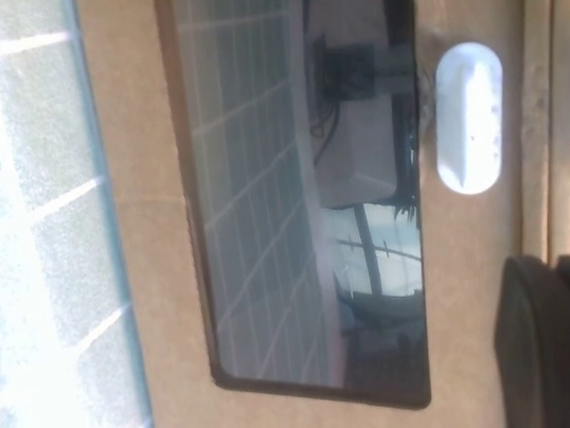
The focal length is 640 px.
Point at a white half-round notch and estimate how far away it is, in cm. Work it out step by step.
Position in the image: (468, 77)
Endpoints: (468, 42), (468, 194)
Size in pixels = 194 - 42 = 152 px
Actual size: about 3.9 cm
Distance = focal length * actual size / size in pixels = 640 * 3.9 / 152 = 16.4 cm
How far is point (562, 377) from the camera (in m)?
0.069
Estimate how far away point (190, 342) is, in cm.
22.2
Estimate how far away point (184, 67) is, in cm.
19.6
